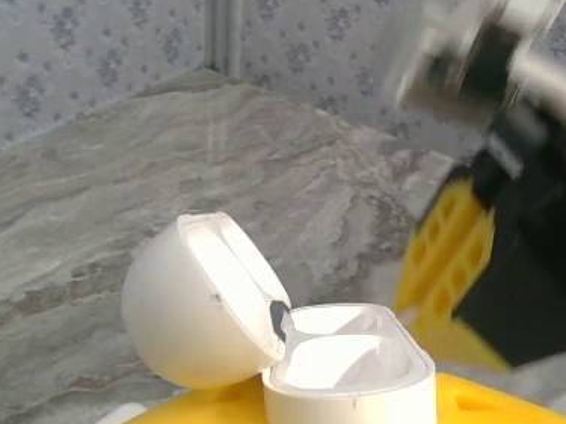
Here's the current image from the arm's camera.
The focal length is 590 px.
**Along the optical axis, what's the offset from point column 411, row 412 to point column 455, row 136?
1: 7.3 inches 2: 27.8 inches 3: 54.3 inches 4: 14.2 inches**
2

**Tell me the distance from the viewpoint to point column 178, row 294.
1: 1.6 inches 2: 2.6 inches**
2

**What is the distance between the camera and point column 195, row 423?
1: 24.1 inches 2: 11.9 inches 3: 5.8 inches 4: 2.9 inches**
4

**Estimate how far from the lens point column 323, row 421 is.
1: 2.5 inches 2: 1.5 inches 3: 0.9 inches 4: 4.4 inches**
1

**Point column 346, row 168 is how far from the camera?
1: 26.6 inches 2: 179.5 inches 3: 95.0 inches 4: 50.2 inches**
1

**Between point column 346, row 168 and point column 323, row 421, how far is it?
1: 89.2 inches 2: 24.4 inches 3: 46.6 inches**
2

